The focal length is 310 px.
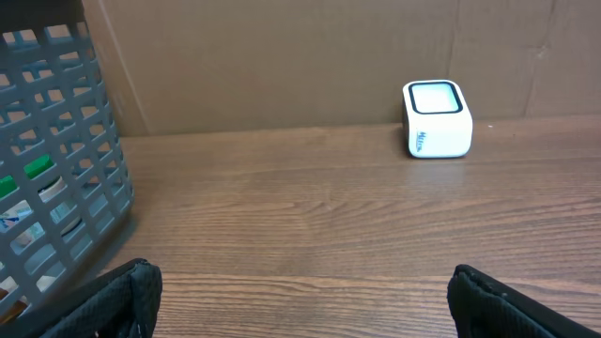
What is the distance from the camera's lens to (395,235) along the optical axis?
338 mm

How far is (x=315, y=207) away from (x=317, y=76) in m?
0.30

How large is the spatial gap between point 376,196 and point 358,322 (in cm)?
18.1

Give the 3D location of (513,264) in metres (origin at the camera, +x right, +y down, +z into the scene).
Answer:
(0.203, 0.091, 0.290)

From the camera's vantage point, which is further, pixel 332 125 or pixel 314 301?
pixel 332 125

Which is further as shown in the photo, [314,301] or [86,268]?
[86,268]

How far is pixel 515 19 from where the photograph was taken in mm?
493

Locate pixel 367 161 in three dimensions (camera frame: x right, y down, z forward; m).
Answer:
(0.104, -0.012, 0.482)

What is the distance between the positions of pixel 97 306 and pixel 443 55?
0.60 metres

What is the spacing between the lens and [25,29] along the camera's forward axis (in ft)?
0.77

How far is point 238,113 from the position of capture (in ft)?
2.17

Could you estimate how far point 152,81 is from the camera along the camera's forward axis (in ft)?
2.16

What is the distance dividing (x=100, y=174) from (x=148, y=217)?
0.387ft

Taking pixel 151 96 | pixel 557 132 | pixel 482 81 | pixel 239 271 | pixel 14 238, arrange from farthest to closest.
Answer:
pixel 151 96
pixel 482 81
pixel 557 132
pixel 239 271
pixel 14 238

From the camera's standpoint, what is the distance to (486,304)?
3.03 inches

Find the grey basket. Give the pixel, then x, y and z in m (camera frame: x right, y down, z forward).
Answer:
(56, 169), at (-0.214, 0.000, 0.263)

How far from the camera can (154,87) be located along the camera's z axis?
66.6 centimetres

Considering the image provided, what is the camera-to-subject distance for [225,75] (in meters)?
0.62
